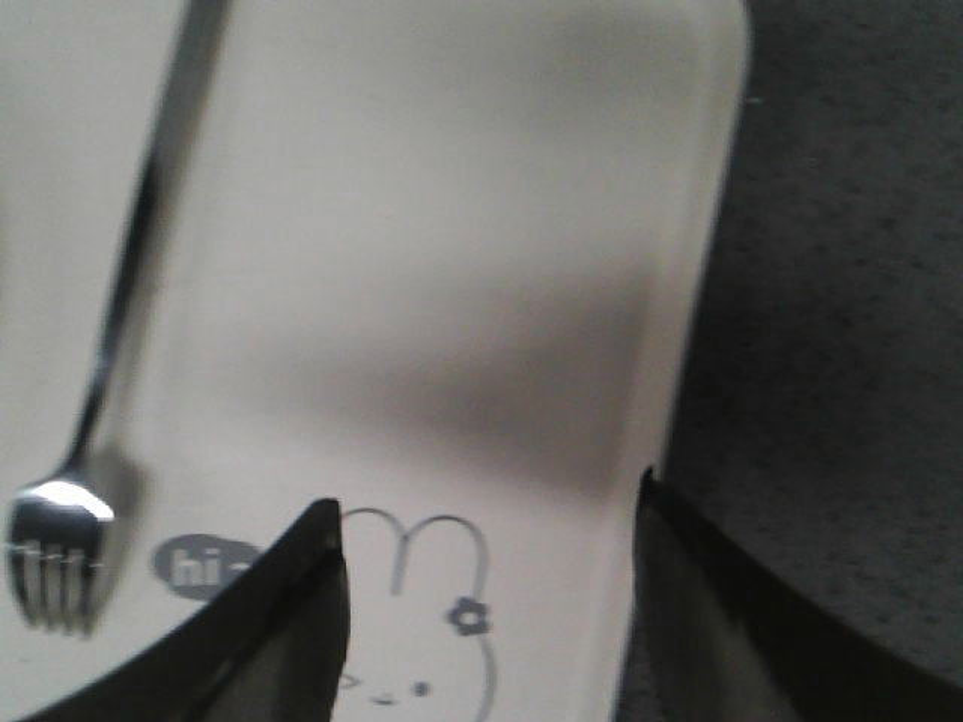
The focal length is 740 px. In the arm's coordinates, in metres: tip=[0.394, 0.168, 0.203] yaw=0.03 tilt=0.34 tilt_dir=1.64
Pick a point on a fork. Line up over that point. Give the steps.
Fork: pixel (91, 423)
Where the gripper would land: (497, 454)
Offset right in the picture ≈ -0.106 m
Offset up in the picture ≈ 0.013 m
Picture right, in the arm's axes = (cos(yaw), sin(yaw)) = (cos(0.03), sin(0.03)) = (1.000, 0.030)
Picture up, in the arm's axes = (-sin(yaw), cos(yaw)) = (-0.030, 1.000)
Move = offset right * picture right + offset up * picture up = -0.106 * (1.000, 0.030) + 0.013 * (-0.030, 1.000) = (-0.106, 0.010) m
Goal = tip + move = (0.394, 0.168) + (-0.106, 0.010) = (0.288, 0.178) m
Length of the move = sqrt((-0.106)^2 + 0.010^2) = 0.106 m
Lined up before the move (within 0.02 m)? 0.106 >= 0.02, so no
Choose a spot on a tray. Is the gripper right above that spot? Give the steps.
Tray: pixel (453, 226)
Where the gripper would land: (497, 454)
Offset right in the picture ≈ -0.010 m
Offset up in the picture ≈ 0.062 m
Picture right, in the arm's axes = (cos(yaw), sin(yaw)) = (cos(0.03), sin(0.03)) = (1.000, 0.030)
Picture up, in the arm's axes = (-sin(yaw), cos(yaw)) = (-0.030, 1.000)
Move = offset right * picture right + offset up * picture up = -0.010 * (1.000, 0.030) + 0.062 * (-0.030, 1.000) = (-0.012, 0.062) m
Goal = tip + move = (0.394, 0.168) + (-0.012, 0.062) = (0.382, 0.230) m
Length of the move = sqrt((-0.012)^2 + 0.062^2) = 0.063 m
Lined up (within 0.02 m)? 0.063 >= 0.02, so no
